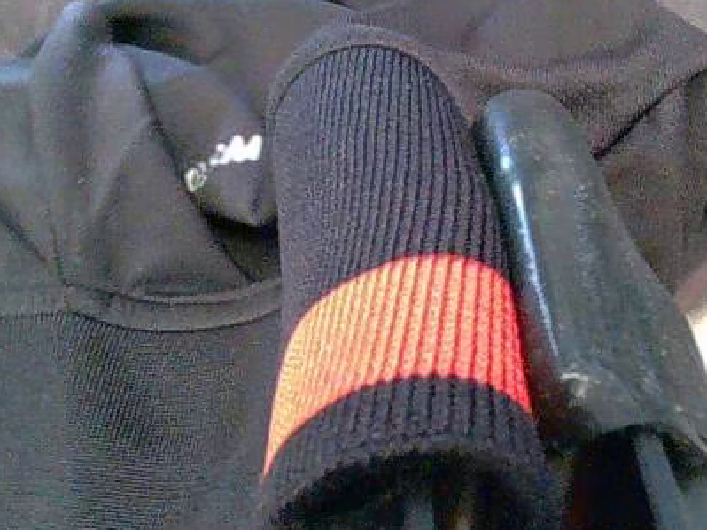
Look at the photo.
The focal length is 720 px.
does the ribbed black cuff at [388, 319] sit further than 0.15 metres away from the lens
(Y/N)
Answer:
N
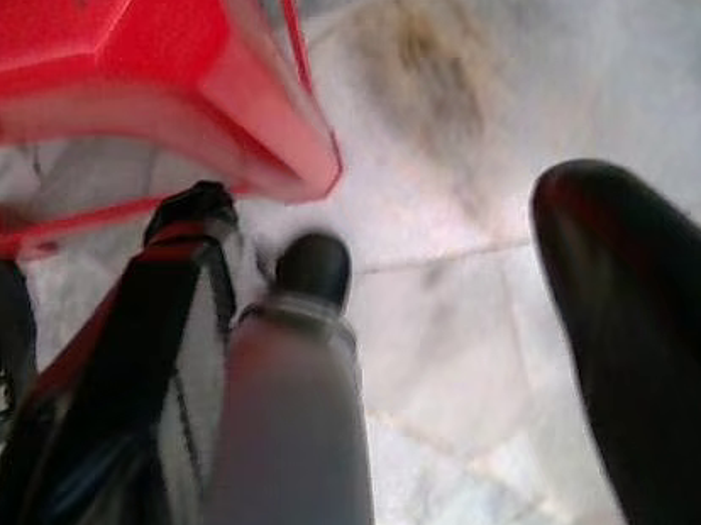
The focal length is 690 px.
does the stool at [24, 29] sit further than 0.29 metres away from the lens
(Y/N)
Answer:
N
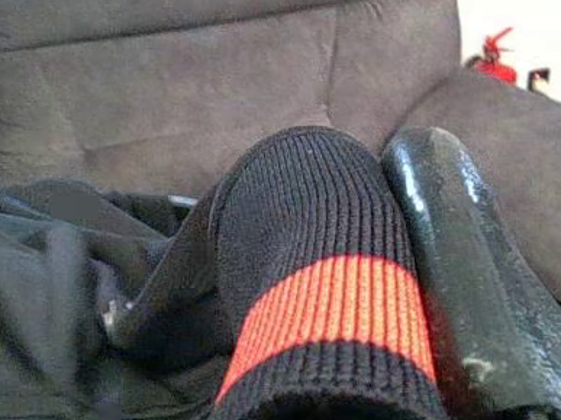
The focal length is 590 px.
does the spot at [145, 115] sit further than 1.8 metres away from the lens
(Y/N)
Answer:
N
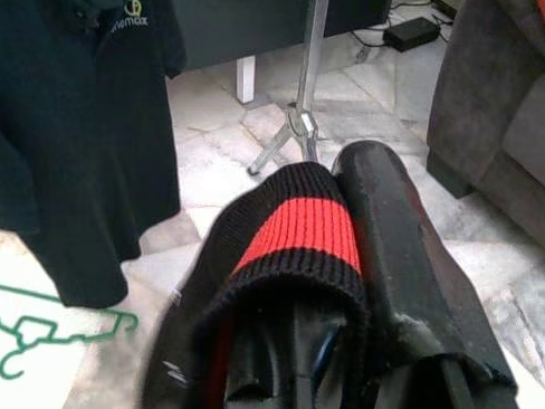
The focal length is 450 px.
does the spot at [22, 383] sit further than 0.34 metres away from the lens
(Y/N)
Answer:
Y
